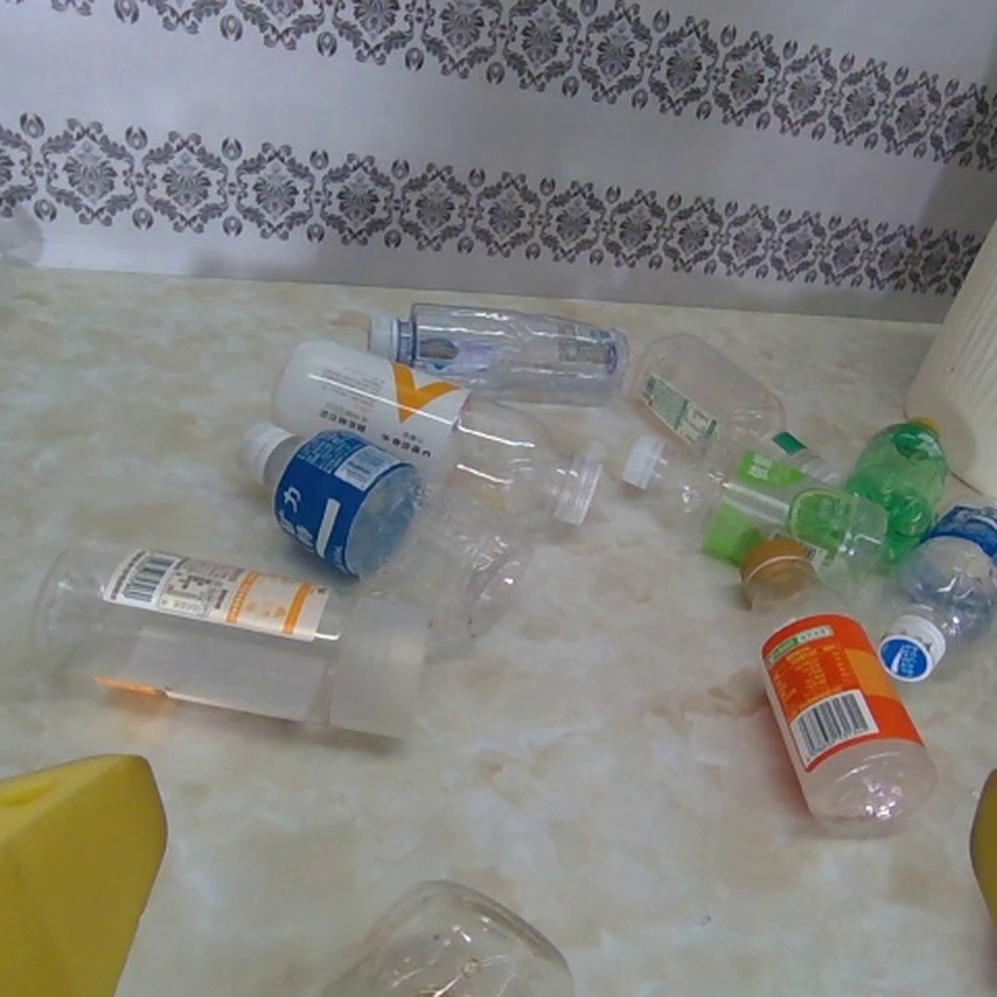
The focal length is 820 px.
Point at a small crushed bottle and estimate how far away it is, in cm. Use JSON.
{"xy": [507, 354], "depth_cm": 57.3}
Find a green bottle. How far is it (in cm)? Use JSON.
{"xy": [900, 472], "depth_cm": 53.6}
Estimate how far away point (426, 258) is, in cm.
66.9
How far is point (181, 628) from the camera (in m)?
0.322
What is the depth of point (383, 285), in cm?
67.2
